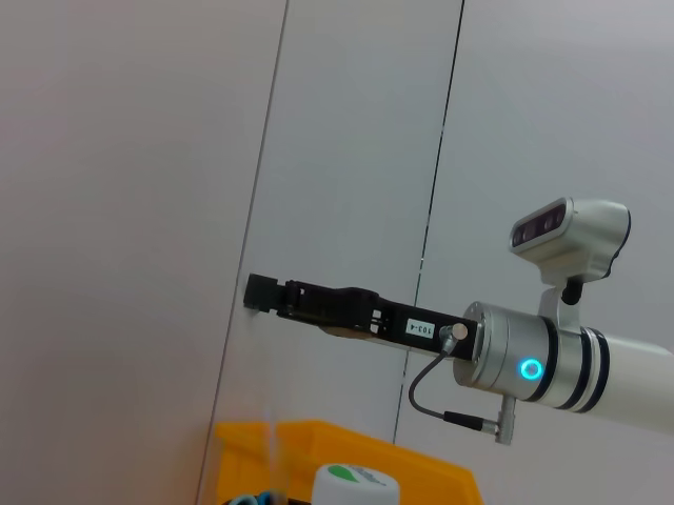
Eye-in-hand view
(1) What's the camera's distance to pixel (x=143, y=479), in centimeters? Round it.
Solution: 54 cm
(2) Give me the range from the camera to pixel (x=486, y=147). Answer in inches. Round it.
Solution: 37 in
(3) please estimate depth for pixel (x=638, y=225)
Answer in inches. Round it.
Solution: 33 in
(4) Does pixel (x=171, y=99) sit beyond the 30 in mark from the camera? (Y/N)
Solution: N
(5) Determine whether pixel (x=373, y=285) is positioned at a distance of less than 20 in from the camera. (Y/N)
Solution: N
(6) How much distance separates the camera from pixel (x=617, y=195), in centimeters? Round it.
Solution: 85 cm
